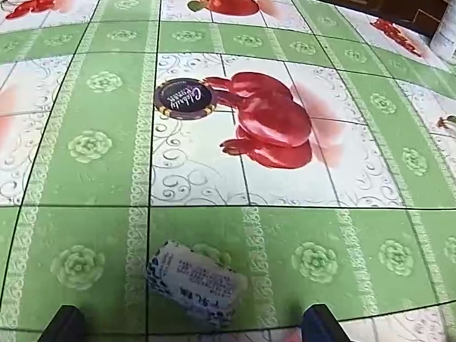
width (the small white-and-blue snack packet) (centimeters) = 2.1
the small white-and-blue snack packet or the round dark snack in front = small white-and-blue snack packet
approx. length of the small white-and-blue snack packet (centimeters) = 3.3
